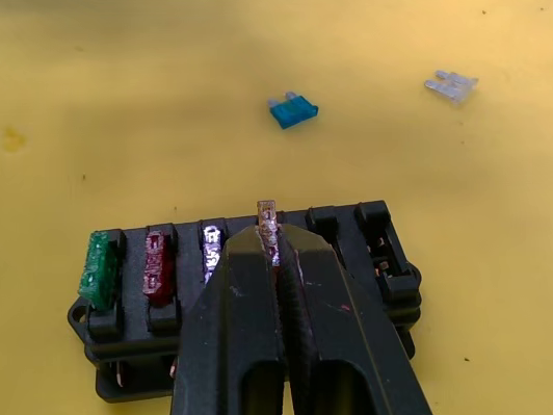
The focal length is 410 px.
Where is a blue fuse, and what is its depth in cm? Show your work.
Location: (293, 111)
Edges: (273, 116), (308, 100)
Size in the image = √((308 - 273)² + (116 - 100)²) = 38 px
True size ≈ 1.8 cm
Depth = focal length × true size / size in the image = 410 × 1.8 / 38 = 19.4 cm
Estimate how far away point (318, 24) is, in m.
0.225
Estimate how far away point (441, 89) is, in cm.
19.4
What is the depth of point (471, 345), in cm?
13.2
